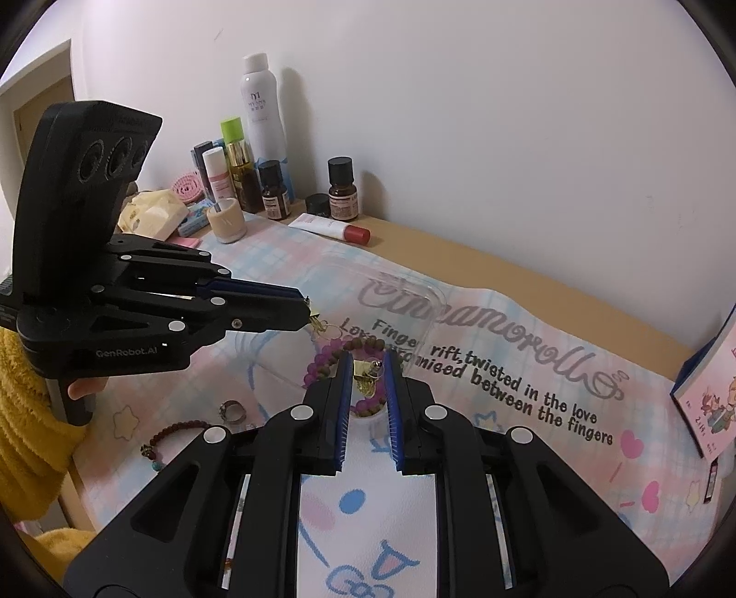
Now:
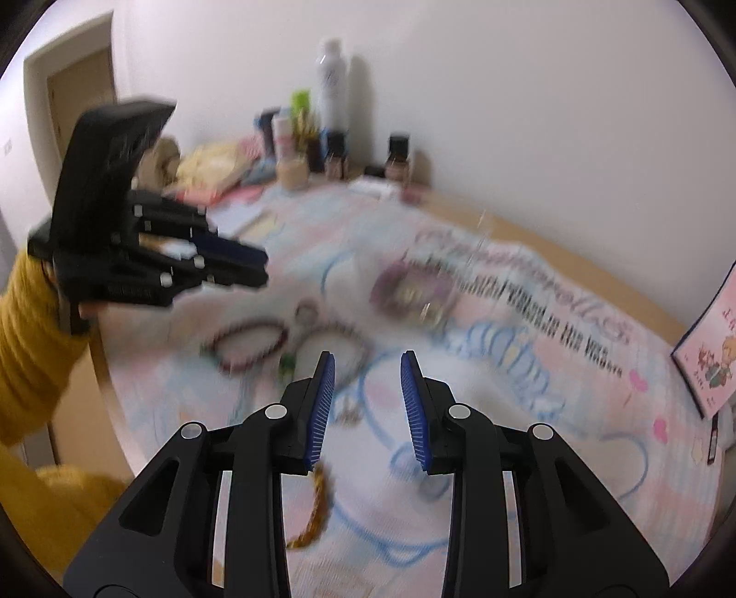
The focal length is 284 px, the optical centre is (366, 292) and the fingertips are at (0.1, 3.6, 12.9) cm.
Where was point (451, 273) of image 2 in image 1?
[400, 349]
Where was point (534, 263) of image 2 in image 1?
[508, 315]
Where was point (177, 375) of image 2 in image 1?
[129, 474]
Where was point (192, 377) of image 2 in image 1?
[141, 475]
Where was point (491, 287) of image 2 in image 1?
[452, 361]
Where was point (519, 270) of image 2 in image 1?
[488, 328]
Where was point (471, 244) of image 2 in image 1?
[428, 297]
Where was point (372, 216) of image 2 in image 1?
[314, 266]
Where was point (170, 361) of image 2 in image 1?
[120, 461]
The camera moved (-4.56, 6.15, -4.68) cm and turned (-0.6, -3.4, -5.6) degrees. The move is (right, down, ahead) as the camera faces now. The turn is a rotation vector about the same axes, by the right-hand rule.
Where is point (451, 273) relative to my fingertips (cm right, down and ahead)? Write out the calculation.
Same point in image 1: (400, 349)
Lens distortion: small
With the camera's turn undone = (400, 349) rotated by (0.6, 3.4, 5.6) degrees = (411, 350)
Shift in y = 350 − 273 = 77 px
Pixels from centre = 350 − 292 = 58 px
Depth = (focal length × move down − pixels from centre × move ahead) ÷ shift = (284 × 6.15 − 58 × (-4.68)) ÷ 77 = (1746.6 − (-271.44)) ÷ 77 = 2018.04 ÷ 77 = 26.2 cm
Right of the camera ≈ 8.2 cm
Down from the camera ≈ -1.7 cm
From the fingertips = (right, down, depth) − fingertips = (8.2, -1.7, 26.2) − (0.1, 3.6, 12.9) = (8.1, -5.3, 13.3) cm
Is that point where the fingertips would close? no
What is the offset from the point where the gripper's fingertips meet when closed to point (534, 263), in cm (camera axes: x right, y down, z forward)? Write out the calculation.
Same point in image 1: (508, 315)
Lens distortion: too large to triangulate
Estimated depth ≈ 26.5 cm
Right of the camera ≈ 18.1 cm
Down from the camera ≈ -3.1 cm
From the fingertips = (right, down, depth) − fingertips = (18.1, -3.1, 26.5) − (0.1, 3.6, 12.9) = (18.0, -6.7, 13.6) cm
Is that point where the fingertips would close? no
